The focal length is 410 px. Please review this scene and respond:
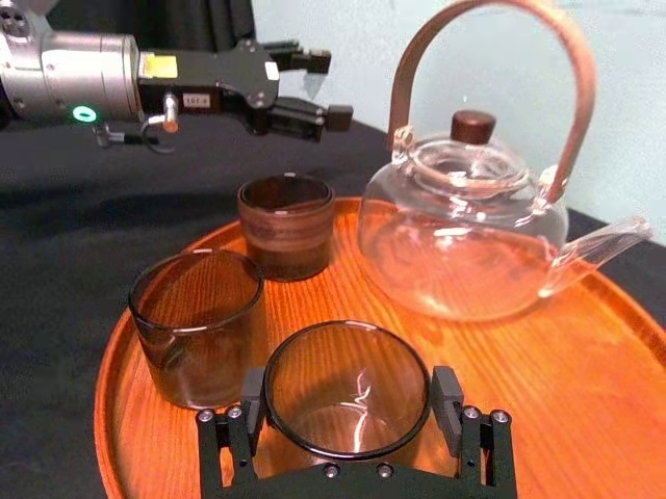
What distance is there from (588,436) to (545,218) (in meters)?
0.12

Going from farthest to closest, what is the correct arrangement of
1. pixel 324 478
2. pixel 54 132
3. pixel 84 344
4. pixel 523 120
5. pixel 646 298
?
pixel 54 132 → pixel 523 120 → pixel 646 298 → pixel 84 344 → pixel 324 478

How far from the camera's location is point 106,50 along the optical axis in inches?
10.47

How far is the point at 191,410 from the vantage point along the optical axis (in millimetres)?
211

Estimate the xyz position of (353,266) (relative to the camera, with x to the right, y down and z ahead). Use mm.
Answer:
(14, 9, 326)

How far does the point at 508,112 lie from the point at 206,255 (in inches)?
15.23

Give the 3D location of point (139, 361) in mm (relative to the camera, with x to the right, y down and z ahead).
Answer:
(-114, 61, 237)

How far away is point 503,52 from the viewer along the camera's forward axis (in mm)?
445

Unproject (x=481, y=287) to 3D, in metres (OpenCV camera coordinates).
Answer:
(0.089, 0.019, 0.250)

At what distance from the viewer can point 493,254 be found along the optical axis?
9.56 inches

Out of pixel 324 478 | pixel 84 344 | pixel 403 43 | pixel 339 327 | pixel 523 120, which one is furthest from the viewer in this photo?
pixel 403 43

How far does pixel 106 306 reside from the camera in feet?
0.94

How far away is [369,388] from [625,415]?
0.14 meters

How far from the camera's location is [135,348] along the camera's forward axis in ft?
0.80

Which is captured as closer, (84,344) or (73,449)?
(73,449)

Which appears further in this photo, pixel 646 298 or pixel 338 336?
pixel 646 298

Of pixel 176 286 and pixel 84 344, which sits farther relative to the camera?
pixel 84 344

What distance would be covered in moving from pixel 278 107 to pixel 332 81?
46.7cm

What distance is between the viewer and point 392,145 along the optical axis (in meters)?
0.30

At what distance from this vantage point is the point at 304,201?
32.5cm

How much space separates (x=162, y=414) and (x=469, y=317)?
18.7cm

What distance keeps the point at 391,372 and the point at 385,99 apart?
1.710 ft

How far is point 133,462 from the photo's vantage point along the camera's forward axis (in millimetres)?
186
